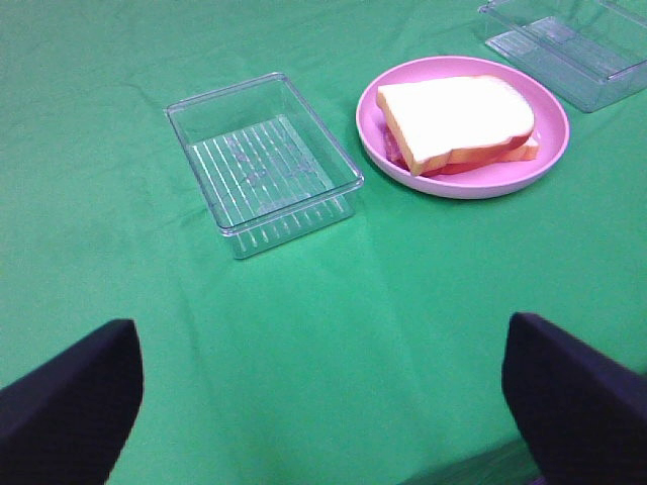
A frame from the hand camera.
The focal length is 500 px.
<question>How far is the bread at pixel column 461, row 118 from the end effector fingertips? Reply in plain English.</question>
<answer>41.9 centimeters away.</answer>
<question>what's the forward distance to the plate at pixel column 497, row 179 from the fingertips along the gripper's axis
Reply in plain English.</question>
<answer>Close to 36.2 centimeters.</answer>
<question>Say whether the arm needs to shift left or right to align with the plate. Reply in plain English.</question>
<answer>right</answer>
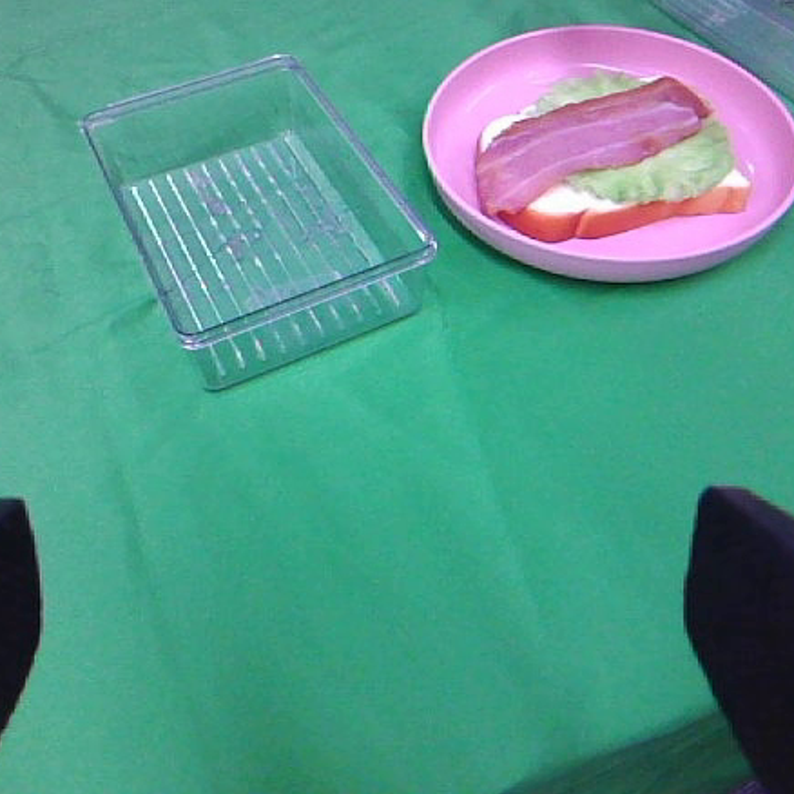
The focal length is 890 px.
<question>How far is the sandwich at pixel column 615, row 153 from the end effector fingertips? Reply in plain English.</question>
<answer>42.3 centimeters away.</answer>
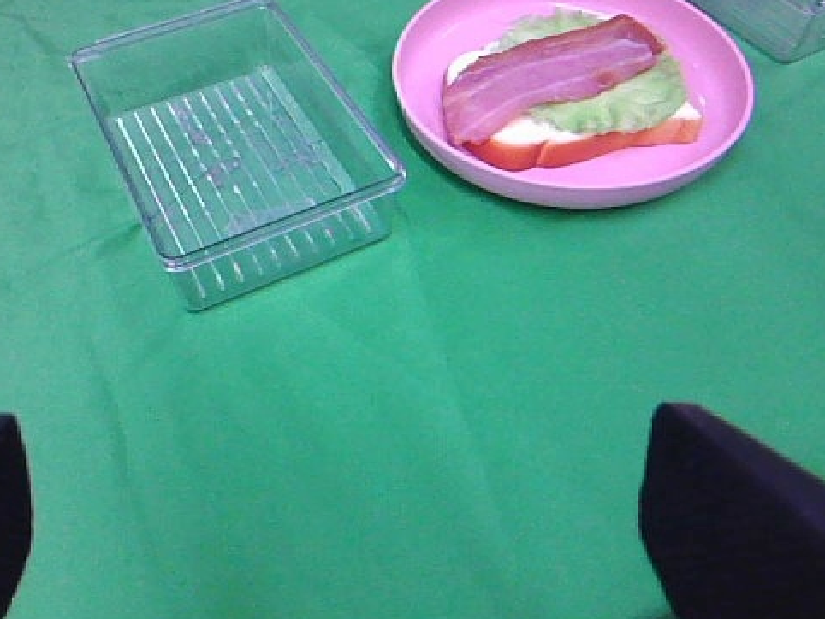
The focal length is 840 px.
<question>How far is the sandwich at pixel column 579, row 86 from the end effector fingertips? Reply in plain English.</question>
<answer>42.5 centimeters away.</answer>
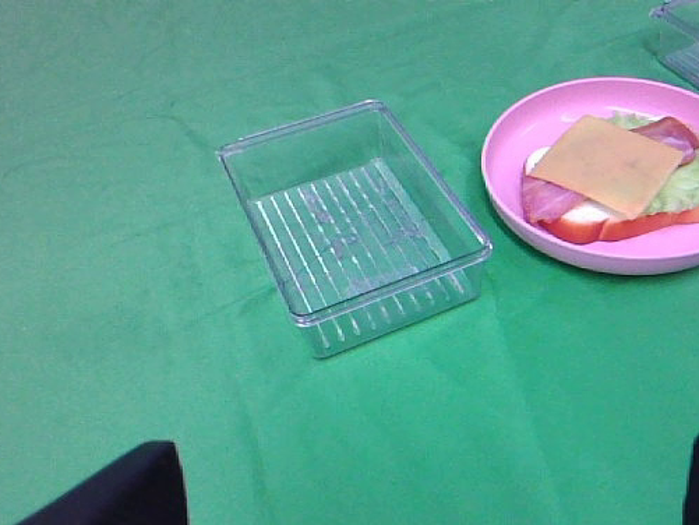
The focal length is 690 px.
<question>How far is the sandwich at pixel column 624, row 175 from the end effector fingertips? Reply in plain English.</question>
<answer>42.3 centimeters away.</answer>
